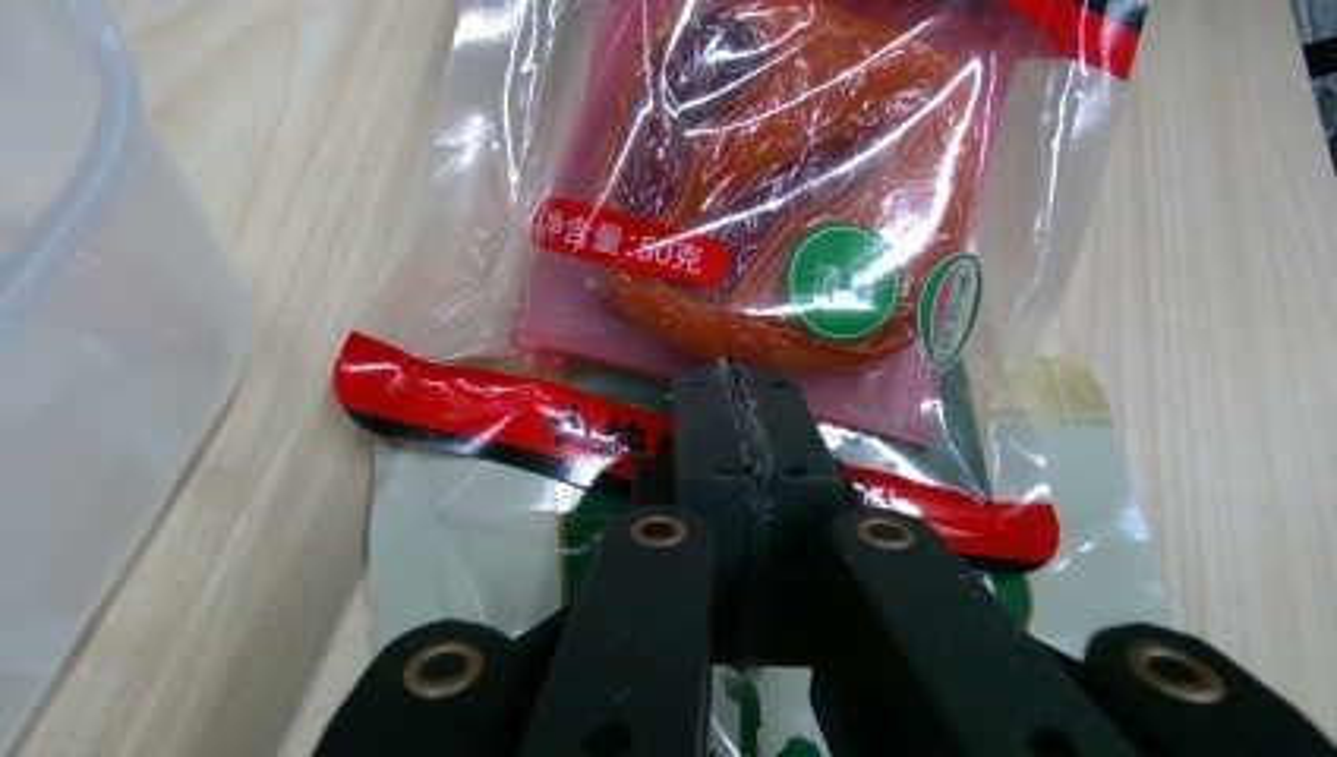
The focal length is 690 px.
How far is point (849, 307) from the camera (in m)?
0.09
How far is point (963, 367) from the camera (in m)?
0.12
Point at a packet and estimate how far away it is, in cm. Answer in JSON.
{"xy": [764, 181], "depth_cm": 8.9}
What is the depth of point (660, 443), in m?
0.09
